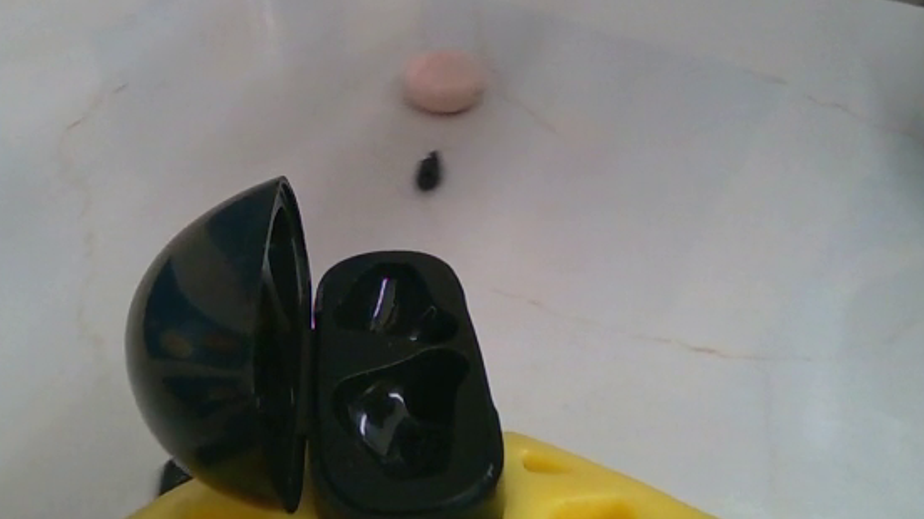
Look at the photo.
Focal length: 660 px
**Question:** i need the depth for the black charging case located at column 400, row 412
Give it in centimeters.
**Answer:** 7.8 cm

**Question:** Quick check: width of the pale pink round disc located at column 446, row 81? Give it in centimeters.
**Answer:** 4.9 cm

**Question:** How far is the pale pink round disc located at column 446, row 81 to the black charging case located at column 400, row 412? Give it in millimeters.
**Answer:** 332 mm

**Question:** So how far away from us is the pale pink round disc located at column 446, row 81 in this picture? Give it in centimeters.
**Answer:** 39.1 cm

